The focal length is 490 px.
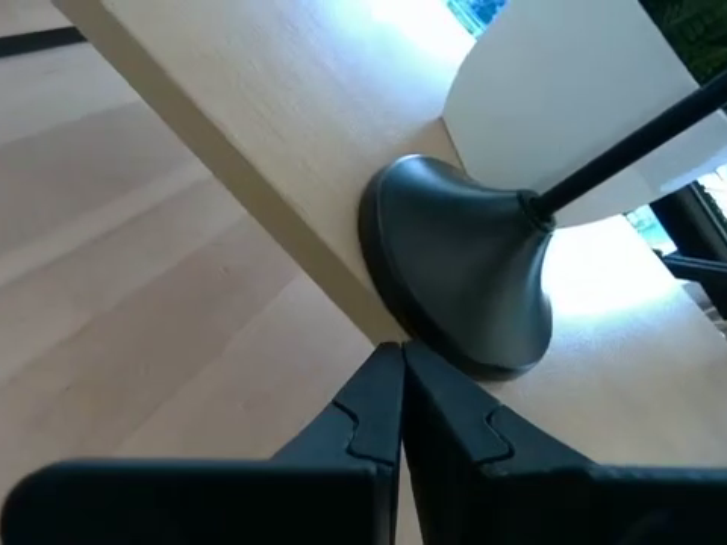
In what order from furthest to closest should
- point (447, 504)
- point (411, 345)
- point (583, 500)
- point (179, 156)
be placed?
point (179, 156), point (411, 345), point (447, 504), point (583, 500)

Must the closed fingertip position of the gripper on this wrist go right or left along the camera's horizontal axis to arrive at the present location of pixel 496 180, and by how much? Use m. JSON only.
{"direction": "right", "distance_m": 0.036}

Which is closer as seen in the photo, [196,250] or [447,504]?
[447,504]

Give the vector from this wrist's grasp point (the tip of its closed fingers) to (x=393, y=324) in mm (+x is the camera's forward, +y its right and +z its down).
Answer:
(8, 0, -8)

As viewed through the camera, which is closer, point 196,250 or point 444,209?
point 444,209

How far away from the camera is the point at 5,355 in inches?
7.28

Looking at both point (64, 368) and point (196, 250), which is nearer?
point (64, 368)

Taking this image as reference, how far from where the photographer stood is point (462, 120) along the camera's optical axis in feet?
0.563

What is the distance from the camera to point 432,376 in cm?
8.5

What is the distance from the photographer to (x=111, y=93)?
0.275 meters

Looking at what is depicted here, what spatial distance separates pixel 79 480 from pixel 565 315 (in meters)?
0.175

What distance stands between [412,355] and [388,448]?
0.036m

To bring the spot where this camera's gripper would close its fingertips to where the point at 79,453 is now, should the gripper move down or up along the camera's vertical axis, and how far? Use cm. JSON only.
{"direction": "down", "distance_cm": 5.0}

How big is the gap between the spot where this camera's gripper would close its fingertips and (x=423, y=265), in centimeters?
2.5

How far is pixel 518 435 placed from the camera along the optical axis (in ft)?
0.214

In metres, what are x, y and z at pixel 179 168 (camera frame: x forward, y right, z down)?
(0.281, -0.107, -0.060)

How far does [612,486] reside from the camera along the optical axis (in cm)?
3.5

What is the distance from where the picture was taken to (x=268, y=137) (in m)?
0.120

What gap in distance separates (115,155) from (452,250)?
21.2cm

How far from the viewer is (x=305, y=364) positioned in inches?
10.72

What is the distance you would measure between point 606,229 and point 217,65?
0.213 meters

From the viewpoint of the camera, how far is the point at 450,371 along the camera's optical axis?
8.8 centimetres

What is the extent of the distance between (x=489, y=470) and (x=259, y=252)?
9.79 inches

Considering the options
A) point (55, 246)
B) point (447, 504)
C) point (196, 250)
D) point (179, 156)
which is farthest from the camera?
point (179, 156)

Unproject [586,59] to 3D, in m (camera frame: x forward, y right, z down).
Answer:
(0.134, 0.060, -0.058)

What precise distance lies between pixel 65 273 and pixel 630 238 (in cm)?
28.7

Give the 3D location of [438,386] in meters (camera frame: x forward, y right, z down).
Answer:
(0.081, 0.012, 0.019)
